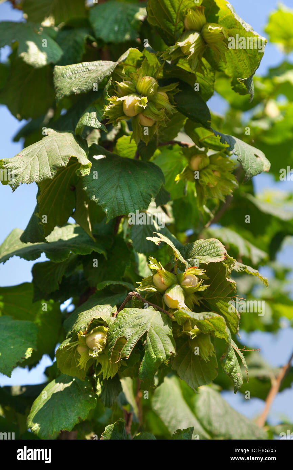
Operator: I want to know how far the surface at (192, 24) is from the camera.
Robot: around 0.483 meters
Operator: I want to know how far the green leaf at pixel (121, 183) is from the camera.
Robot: around 0.483 meters
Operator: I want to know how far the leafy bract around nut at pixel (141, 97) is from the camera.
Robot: around 0.469 meters
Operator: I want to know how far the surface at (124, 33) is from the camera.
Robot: around 0.648 meters
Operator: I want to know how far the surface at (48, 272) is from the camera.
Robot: around 0.579 meters
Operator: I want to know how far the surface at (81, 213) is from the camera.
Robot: around 0.529 meters
